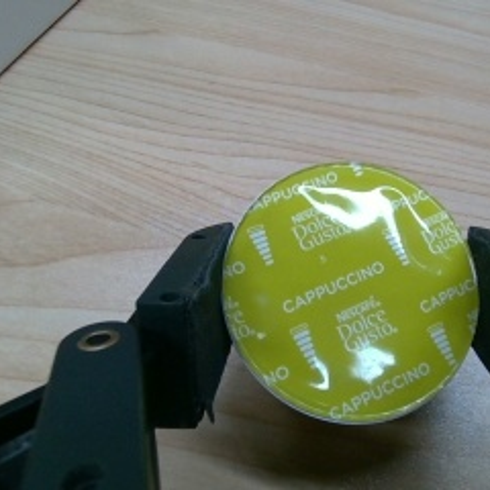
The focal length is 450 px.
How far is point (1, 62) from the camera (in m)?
0.17
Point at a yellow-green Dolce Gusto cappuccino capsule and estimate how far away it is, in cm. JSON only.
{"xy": [352, 301], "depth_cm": 7.7}
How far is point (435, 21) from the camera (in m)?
0.21
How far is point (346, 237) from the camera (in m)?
0.08
